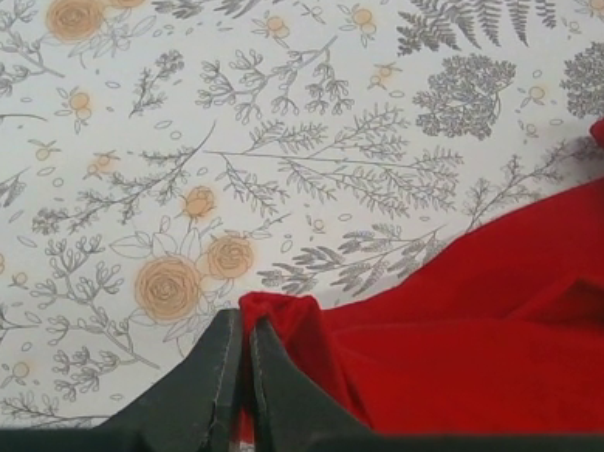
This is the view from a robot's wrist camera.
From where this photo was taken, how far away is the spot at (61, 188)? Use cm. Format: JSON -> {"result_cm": 36.8}
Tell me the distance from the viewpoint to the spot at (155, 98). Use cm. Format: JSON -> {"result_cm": 39.0}
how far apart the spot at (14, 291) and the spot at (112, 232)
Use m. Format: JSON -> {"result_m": 0.067}
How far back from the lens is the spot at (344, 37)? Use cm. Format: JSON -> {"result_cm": 40.8}
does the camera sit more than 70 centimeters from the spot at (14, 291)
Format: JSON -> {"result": false}
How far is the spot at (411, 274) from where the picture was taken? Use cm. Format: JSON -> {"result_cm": 36.0}
